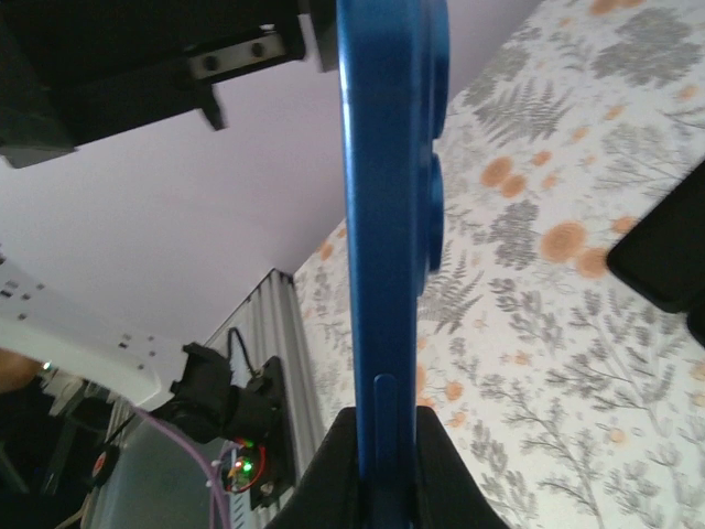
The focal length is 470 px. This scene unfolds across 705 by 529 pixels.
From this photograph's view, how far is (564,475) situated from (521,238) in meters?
0.22

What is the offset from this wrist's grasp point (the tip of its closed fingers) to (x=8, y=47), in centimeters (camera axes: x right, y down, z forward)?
(-12.1, -10.5, 6.7)

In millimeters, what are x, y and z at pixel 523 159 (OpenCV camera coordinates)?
(186, -114, 501)

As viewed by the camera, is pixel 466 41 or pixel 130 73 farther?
pixel 466 41

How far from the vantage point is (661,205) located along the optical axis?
0.34m

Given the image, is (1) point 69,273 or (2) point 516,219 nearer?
(2) point 516,219

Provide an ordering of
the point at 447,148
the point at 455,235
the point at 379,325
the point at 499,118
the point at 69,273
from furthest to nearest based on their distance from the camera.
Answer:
the point at 69,273, the point at 447,148, the point at 499,118, the point at 455,235, the point at 379,325

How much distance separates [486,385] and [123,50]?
343mm

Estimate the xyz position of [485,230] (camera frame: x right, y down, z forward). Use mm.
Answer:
(141, -35, 491)

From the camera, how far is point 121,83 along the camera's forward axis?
0.602 ft

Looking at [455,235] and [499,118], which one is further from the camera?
[499,118]

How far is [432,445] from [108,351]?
46.1 cm

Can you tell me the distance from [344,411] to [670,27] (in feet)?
1.74

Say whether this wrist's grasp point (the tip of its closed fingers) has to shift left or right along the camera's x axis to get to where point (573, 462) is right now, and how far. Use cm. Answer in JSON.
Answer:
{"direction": "right", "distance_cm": 14.1}

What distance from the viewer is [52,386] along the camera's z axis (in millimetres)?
1408

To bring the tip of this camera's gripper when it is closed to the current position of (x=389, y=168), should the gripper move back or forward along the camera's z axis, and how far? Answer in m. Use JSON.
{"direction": "back", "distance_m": 0.045}

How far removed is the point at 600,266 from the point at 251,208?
555 mm

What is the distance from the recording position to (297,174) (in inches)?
29.95

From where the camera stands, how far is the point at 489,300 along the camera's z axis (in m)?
0.44

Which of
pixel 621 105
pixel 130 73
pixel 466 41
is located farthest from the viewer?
pixel 466 41

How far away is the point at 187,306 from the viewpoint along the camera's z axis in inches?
33.76

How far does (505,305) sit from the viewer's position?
421 millimetres

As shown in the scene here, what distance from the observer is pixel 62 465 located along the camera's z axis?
3.34 m

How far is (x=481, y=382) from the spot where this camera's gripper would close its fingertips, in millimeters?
328

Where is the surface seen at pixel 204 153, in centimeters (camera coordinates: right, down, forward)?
(-21.8, -16.4, 71.6)

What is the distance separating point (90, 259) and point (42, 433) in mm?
3272

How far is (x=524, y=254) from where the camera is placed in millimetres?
433
